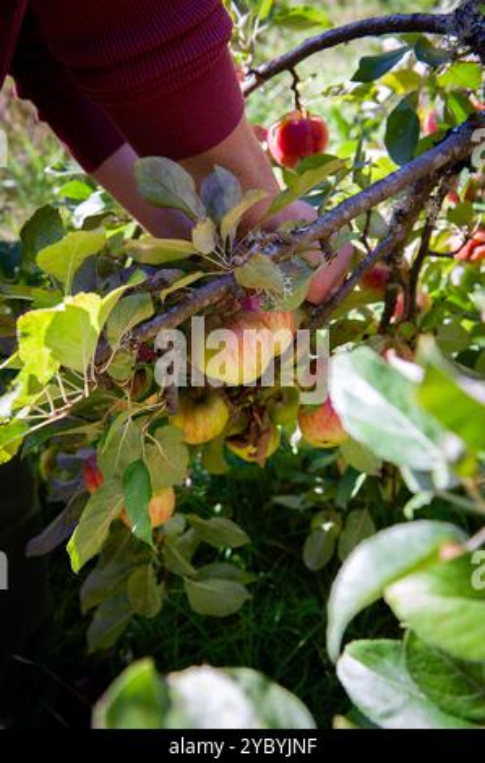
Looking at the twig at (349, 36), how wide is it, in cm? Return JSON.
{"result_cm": 1.4}
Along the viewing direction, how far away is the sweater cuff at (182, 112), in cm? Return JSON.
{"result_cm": 106.0}
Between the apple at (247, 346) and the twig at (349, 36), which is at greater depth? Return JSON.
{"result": "twig"}
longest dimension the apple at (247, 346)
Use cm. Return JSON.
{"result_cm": 7.7}
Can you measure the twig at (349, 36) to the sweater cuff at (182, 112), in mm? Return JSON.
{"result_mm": 233}
